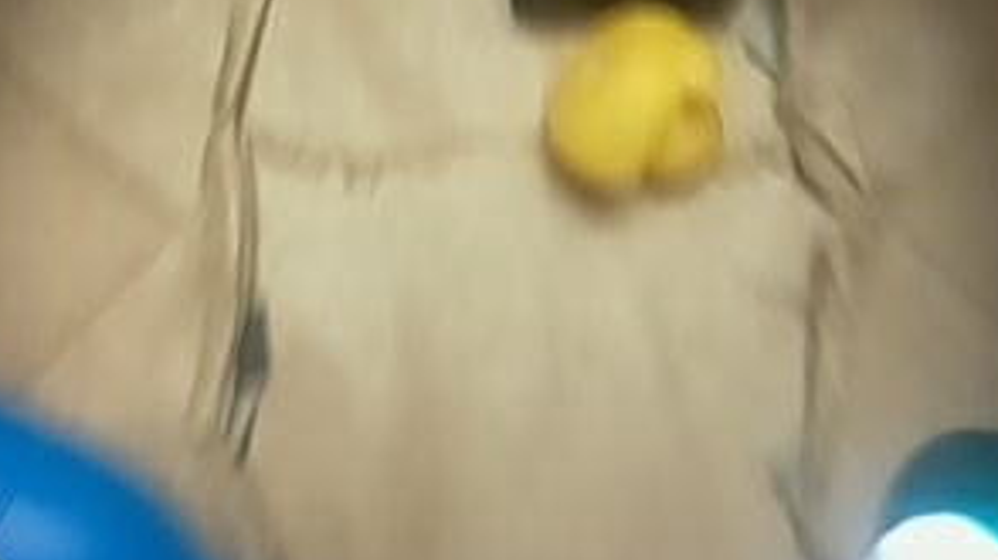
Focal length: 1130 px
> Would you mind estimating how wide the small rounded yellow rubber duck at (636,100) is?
The true width of the small rounded yellow rubber duck at (636,100) is 2.9 centimeters.
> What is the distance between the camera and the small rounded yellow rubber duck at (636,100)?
The distance from the camera to the small rounded yellow rubber duck at (636,100) is 19.3 centimeters.
